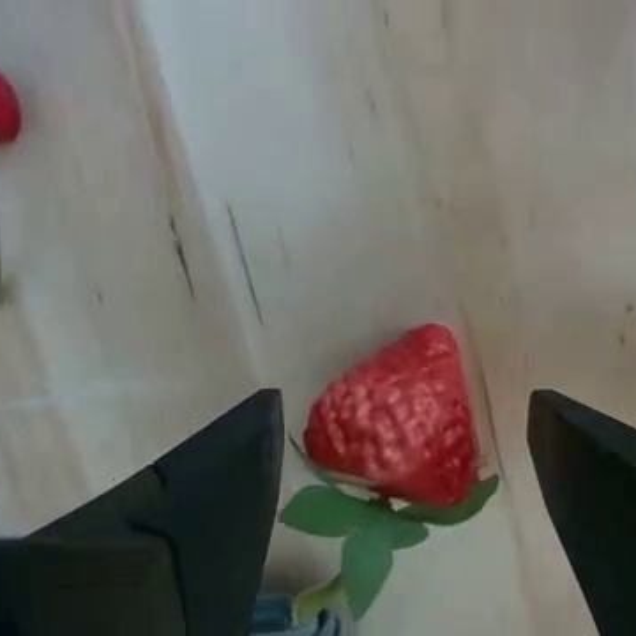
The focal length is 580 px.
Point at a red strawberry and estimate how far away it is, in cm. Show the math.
Location: (391, 426)
Opposite edges: (306, 441), (469, 409)
Span in the image = sqrt((469 - 306)^2 + (441 - 409)^2) = 166 px
Physical span ≈ 2.9 cm
Depth = focal length * physical span / span in the image = 580 * 2.9 / 166 = 10.1 cm
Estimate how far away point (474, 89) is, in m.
0.111
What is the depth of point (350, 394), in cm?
9.7
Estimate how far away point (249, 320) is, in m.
0.119
